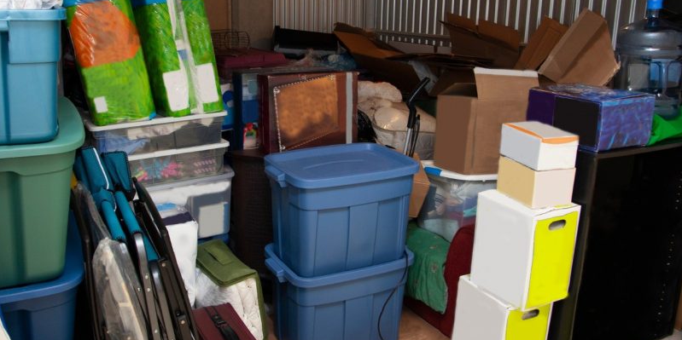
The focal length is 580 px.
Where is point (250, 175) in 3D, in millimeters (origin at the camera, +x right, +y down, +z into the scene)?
(-442, 25, 2829)

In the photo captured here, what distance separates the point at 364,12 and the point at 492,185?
3101mm

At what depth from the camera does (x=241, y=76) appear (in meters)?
2.88

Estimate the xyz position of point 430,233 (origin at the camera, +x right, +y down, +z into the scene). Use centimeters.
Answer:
(44, 31, 290)

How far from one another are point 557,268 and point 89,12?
198 cm

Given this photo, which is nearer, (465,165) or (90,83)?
(90,83)

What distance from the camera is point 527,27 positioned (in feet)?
12.3

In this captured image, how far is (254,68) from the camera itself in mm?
3126

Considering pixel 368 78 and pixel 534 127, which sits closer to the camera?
pixel 534 127

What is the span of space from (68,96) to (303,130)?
1169 mm

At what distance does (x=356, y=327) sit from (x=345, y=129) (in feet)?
3.31

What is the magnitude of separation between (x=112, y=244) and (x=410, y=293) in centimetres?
161

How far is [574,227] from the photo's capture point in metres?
2.10

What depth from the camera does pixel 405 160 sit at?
253 cm

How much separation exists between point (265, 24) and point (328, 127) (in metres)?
2.26

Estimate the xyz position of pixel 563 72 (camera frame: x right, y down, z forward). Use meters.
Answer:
(1.11, -0.49, 2.97)

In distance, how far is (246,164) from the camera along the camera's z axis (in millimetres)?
2819

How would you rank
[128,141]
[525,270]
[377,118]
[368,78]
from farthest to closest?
[368,78]
[377,118]
[128,141]
[525,270]

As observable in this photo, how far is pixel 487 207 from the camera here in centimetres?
216

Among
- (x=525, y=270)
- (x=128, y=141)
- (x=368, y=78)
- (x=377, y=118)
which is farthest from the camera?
(x=368, y=78)

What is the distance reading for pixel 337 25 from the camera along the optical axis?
4.81 metres

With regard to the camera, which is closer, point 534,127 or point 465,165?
point 534,127

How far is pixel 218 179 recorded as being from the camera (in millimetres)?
2778
